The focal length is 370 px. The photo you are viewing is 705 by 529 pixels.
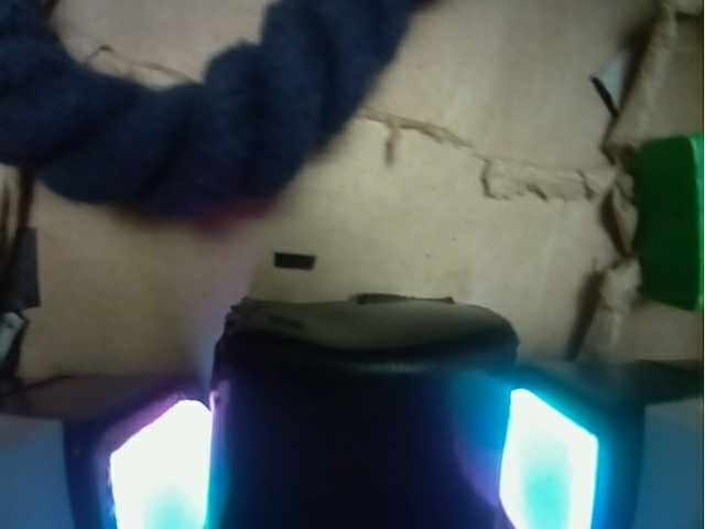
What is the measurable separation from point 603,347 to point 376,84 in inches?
2.52

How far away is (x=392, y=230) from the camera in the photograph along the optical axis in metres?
0.063

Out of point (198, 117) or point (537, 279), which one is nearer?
point (198, 117)

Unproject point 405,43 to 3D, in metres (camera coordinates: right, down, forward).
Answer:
(0.012, -0.039, 0.060)

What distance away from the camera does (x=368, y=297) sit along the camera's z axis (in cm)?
6.3

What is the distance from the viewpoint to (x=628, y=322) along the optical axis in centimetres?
6.9

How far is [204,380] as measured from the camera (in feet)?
0.202

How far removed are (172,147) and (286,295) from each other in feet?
0.097

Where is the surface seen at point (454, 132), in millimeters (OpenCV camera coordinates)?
(21, -24, 62)

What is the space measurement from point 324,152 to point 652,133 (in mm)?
64

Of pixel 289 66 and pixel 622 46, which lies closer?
pixel 289 66

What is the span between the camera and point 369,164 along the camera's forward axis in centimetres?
6.1

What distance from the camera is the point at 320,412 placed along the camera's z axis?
1.81 inches

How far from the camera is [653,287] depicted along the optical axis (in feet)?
0.202

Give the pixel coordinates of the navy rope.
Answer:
[188, 121]

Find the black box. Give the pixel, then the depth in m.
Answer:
(369, 376), 0.046 m

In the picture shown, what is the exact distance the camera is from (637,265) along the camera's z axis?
0.064 m

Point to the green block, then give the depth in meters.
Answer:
(672, 219), 0.056 meters
